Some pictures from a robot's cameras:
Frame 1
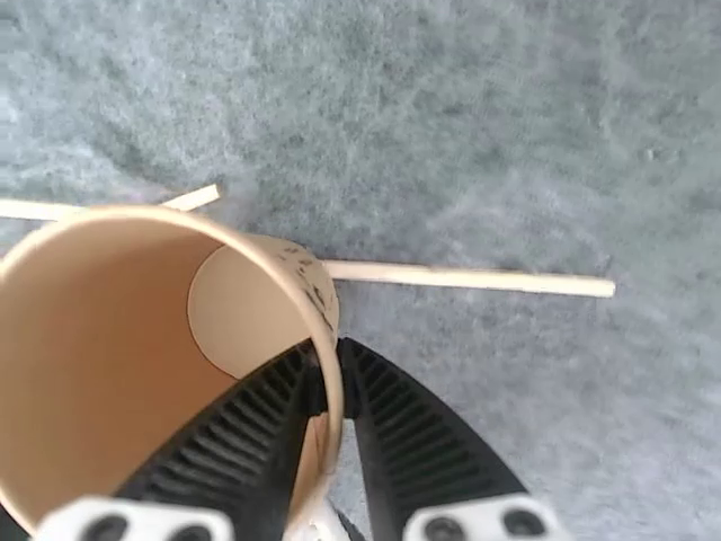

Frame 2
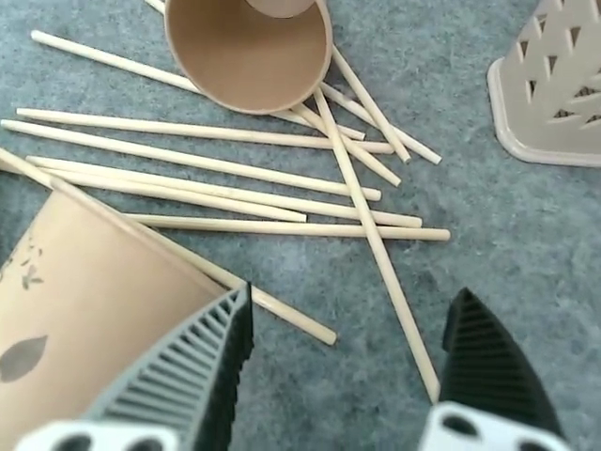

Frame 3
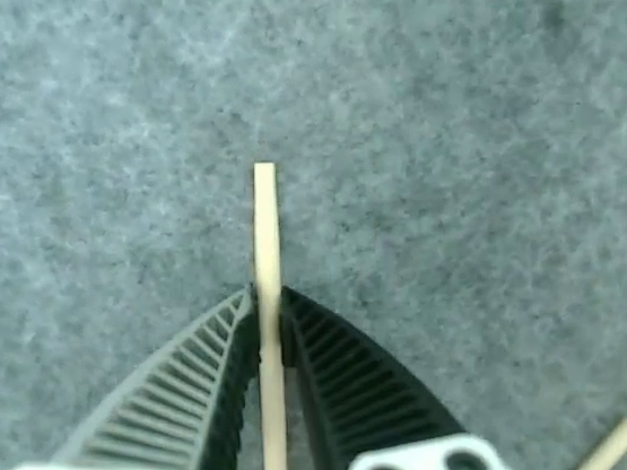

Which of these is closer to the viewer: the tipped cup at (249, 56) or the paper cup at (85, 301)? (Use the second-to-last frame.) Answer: The paper cup
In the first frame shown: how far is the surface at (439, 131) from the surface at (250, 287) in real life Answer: 3.4 inches
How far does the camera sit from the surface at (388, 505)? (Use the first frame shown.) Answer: 3.2 inches
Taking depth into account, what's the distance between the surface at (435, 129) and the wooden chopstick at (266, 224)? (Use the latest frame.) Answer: 1.7 inches
